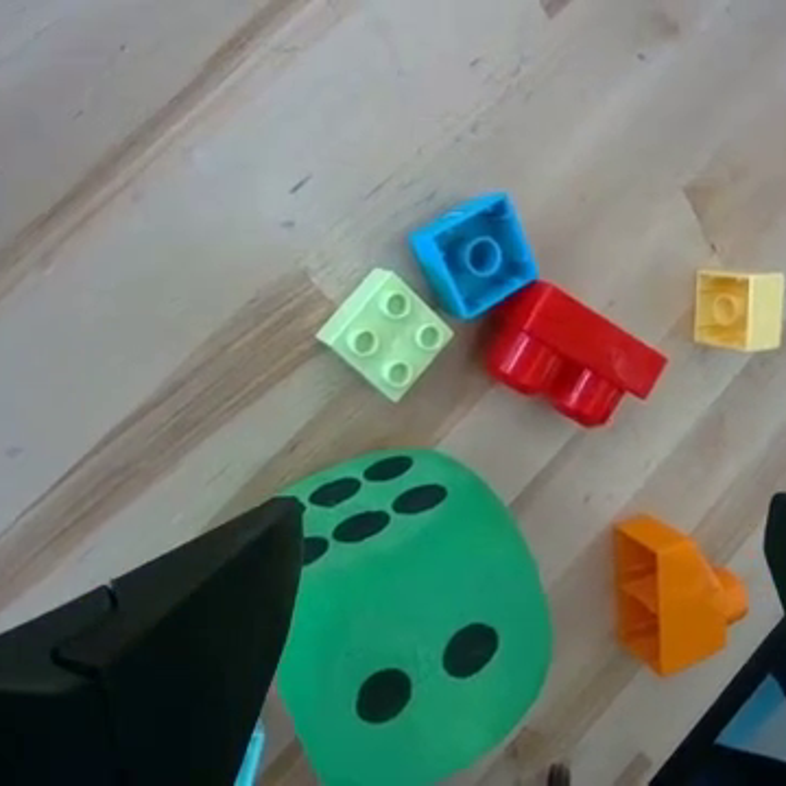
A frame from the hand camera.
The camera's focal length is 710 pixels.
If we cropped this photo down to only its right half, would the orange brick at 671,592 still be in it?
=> yes
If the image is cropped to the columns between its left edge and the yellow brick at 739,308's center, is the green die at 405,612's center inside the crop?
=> yes
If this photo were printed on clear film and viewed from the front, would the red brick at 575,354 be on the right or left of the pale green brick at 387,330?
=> right
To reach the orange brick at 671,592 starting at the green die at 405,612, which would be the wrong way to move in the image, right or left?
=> left
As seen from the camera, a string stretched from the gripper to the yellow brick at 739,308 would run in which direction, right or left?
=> right
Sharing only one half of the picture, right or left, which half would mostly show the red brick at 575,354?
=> right
